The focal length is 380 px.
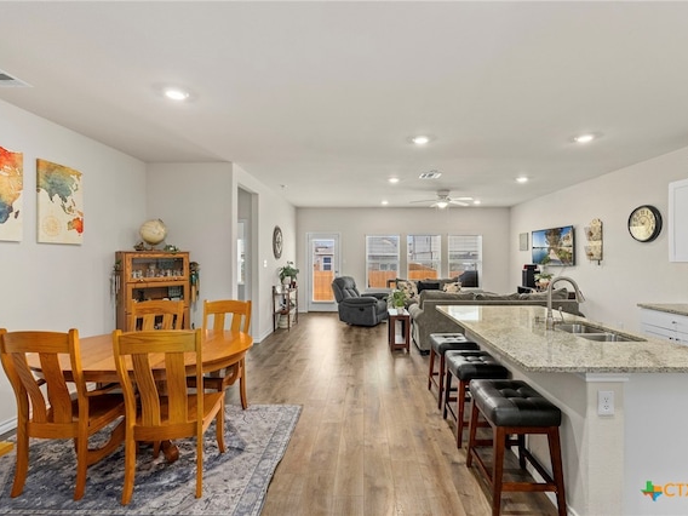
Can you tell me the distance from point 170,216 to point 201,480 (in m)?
3.63

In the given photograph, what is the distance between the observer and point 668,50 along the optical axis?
2121 mm

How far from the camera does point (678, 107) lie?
294 centimetres

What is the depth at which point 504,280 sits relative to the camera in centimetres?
919

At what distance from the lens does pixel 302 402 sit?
139 inches

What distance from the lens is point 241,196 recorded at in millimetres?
6293

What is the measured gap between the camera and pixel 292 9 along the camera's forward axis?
5.97ft

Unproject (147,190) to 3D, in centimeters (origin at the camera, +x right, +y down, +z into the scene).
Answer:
(-258, -88, 503)

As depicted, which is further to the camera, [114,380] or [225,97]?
[225,97]

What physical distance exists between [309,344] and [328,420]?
109 inches

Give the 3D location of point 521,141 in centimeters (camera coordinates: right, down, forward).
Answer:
(186, -122, 386)

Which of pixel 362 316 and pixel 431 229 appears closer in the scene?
pixel 362 316

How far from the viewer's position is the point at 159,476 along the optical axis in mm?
2380

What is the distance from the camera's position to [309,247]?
9.49m

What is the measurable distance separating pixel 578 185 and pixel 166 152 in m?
6.18

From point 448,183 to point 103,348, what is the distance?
17.1ft

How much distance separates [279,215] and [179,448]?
5.35m

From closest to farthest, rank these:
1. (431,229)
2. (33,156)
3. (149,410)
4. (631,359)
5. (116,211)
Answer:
(631,359), (149,410), (33,156), (116,211), (431,229)

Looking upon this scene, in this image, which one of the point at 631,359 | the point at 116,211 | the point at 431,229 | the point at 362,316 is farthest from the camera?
the point at 431,229

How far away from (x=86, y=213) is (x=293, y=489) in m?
3.46

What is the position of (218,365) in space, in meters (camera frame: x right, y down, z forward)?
(-0.79, 0.68, 2.40)

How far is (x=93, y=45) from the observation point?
2.17 m

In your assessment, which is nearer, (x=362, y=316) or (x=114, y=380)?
(x=114, y=380)
